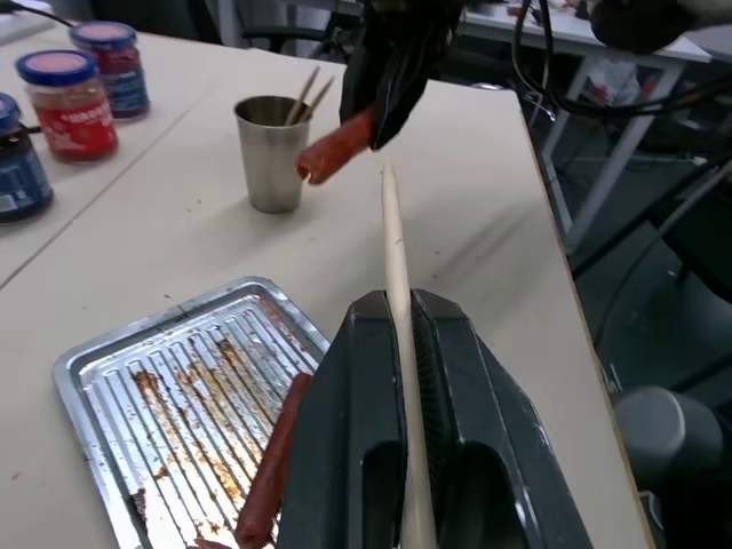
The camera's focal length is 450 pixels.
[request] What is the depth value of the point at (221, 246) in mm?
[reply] 353
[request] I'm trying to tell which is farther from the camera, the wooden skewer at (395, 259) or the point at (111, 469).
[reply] point at (111, 469)
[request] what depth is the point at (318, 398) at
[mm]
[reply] 66
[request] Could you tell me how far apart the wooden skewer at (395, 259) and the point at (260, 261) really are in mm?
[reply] 254
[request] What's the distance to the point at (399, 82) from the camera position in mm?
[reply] 224
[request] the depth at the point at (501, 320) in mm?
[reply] 332
